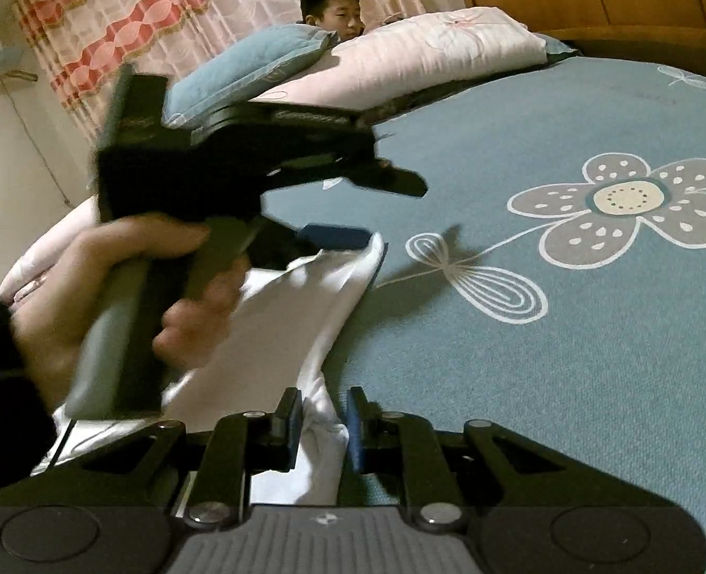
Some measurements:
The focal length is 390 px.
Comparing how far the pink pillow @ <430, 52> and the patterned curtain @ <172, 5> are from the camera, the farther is the patterned curtain.
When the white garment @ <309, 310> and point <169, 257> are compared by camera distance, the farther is the white garment @ <309, 310>.
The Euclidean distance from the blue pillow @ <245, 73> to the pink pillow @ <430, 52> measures 37.7 cm.
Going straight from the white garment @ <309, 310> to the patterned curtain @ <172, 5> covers 253.3 cm.
